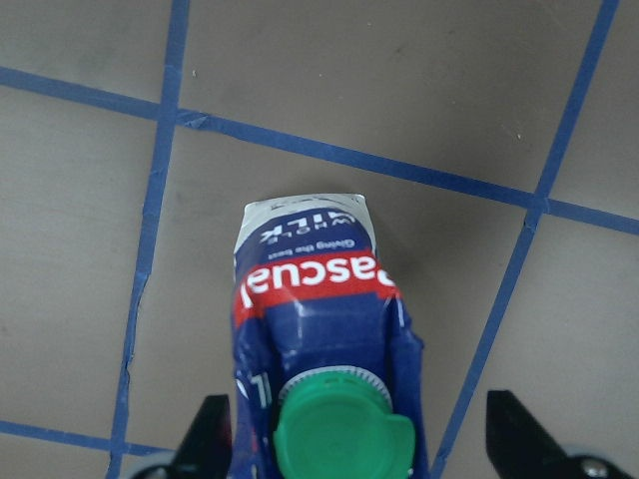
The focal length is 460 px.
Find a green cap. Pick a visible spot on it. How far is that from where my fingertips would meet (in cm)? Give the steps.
Where the fingertips would meet: pixel (356, 407), depth ≈ 16.0 cm
Green cap: pixel (340, 431), depth ≈ 11.1 cm
Forward = object depth - fingertip depth = 11.1 - 16.0 = -4.9 cm
Right of the fingertips ≈ -0.7 cm
Down from the fingertips ≈ -1.2 cm
Straight-line distance = sqrt(forward^2 + right^2 + down^2) = sqrt((-4.9)^2 + (-0.7)^2 + (-1.2)^2) = 5.1 cm
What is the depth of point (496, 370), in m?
0.326
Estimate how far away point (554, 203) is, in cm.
29.3
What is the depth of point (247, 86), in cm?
26.3
